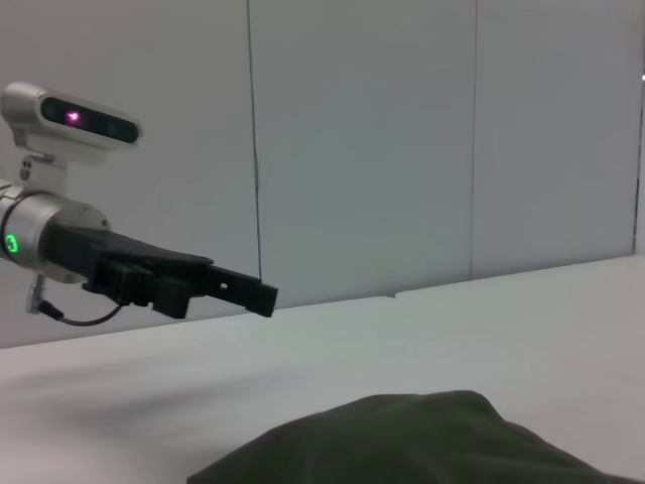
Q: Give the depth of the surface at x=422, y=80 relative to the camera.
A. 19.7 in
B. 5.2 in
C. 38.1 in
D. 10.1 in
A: C
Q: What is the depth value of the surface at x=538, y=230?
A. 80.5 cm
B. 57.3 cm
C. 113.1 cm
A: C
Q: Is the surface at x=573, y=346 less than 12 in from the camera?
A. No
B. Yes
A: A
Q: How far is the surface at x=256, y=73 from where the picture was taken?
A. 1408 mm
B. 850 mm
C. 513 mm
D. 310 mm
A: B
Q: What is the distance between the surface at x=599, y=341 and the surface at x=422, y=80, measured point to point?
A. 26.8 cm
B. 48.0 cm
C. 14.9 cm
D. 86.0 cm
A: B
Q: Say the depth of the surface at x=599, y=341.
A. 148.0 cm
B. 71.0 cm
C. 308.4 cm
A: B
